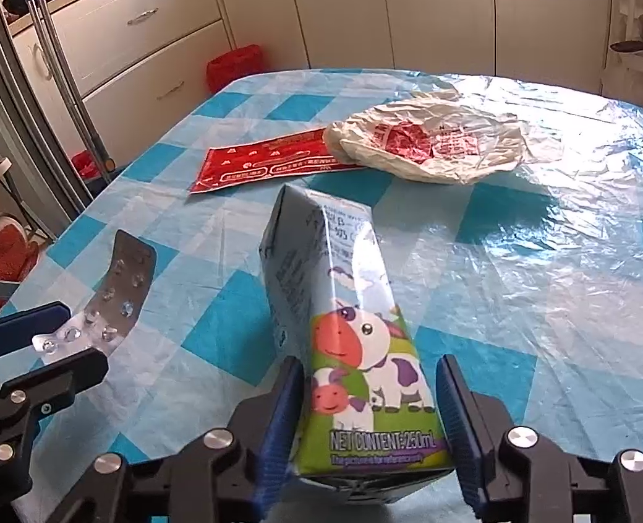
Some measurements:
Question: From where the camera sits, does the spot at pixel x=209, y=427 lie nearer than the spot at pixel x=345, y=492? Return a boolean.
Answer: False

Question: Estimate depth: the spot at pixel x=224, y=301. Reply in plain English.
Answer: Seen from the camera, the spot at pixel x=224, y=301 lies at a depth of 20.3 centimetres.

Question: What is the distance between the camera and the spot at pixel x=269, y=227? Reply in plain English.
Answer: Relative to the camera, the spot at pixel x=269, y=227 sits at a depth of 16.7 centimetres.

